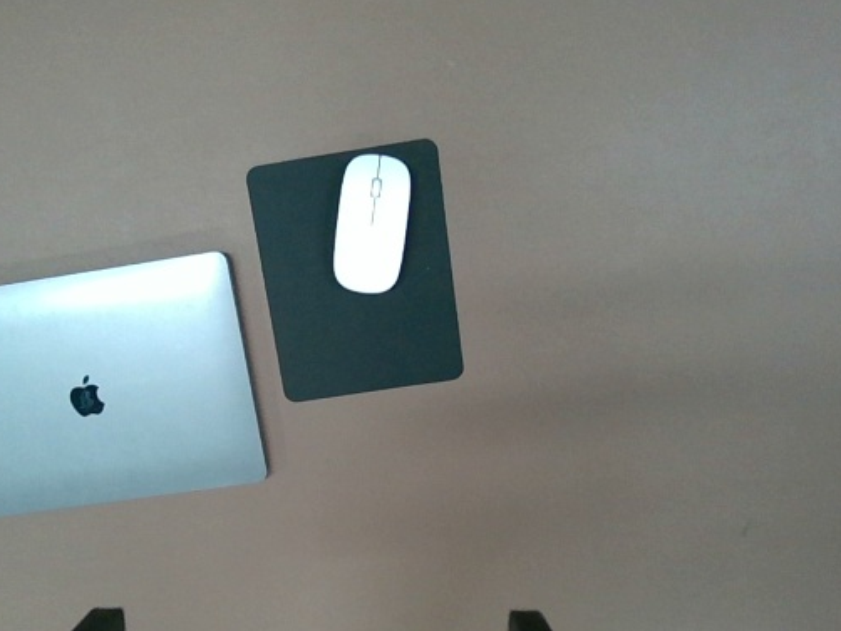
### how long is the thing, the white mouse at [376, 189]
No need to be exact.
11 cm.

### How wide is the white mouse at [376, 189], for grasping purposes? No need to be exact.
6 cm.

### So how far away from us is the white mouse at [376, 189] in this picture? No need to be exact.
54 cm.

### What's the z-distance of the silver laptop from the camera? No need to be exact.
59 cm.

